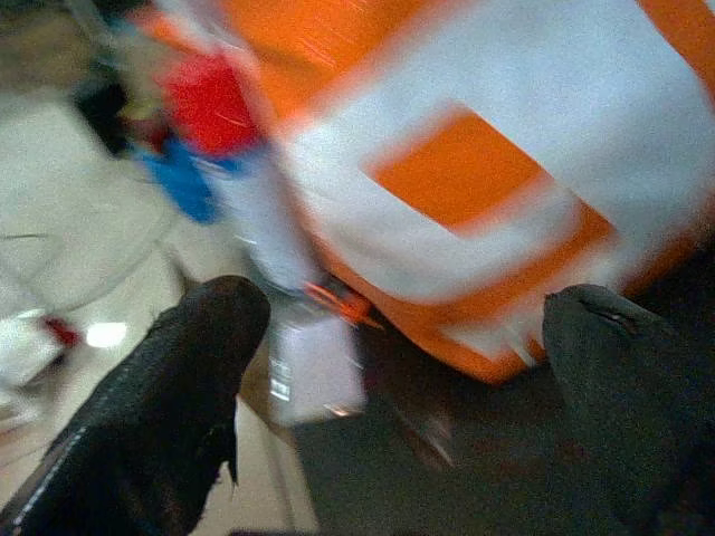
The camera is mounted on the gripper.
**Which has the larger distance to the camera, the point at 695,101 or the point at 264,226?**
My answer is the point at 264,226.

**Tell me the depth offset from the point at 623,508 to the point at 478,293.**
It's 16.8 centimeters farther away.

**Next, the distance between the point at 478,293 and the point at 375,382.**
I get 12.7 centimeters.

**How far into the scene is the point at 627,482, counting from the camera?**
7.2 centimeters or so.

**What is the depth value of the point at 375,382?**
33.3 centimeters from the camera.

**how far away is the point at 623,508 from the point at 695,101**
About 20.5 centimeters apart.

